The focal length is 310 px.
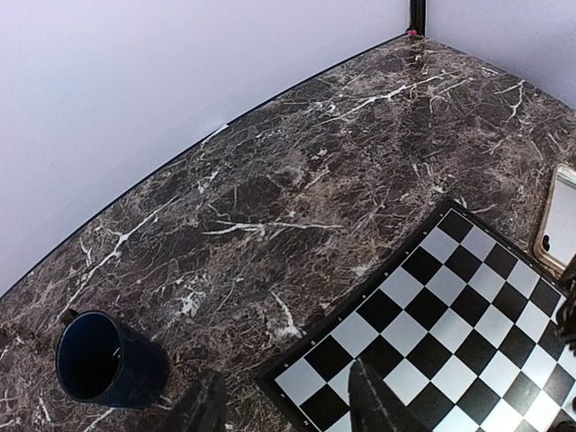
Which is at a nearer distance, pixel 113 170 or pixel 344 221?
pixel 344 221

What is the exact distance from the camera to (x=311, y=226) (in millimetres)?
353

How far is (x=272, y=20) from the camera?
45.5cm

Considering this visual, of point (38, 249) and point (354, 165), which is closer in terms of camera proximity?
point (354, 165)

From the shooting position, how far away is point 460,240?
0.28m

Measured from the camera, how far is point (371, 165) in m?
0.39

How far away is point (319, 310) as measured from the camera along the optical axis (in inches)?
11.58

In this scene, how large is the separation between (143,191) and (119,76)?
184 millimetres

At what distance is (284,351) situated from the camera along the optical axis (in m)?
0.28

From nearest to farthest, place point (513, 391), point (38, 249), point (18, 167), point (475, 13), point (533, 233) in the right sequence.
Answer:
point (513, 391)
point (533, 233)
point (18, 167)
point (38, 249)
point (475, 13)

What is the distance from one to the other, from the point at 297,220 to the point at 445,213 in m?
0.17

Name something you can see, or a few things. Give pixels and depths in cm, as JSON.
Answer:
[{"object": "navy mug", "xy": [99, 364], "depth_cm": 27.2}]

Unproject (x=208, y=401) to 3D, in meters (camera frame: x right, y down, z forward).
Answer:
(-0.020, 0.050, 0.072)

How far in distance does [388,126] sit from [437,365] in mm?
334

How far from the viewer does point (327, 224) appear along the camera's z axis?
351mm

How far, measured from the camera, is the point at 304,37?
0.51 meters

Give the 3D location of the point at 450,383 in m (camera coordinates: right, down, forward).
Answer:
(0.144, 0.141, 0.208)

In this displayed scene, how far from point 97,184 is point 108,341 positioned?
10.90 inches
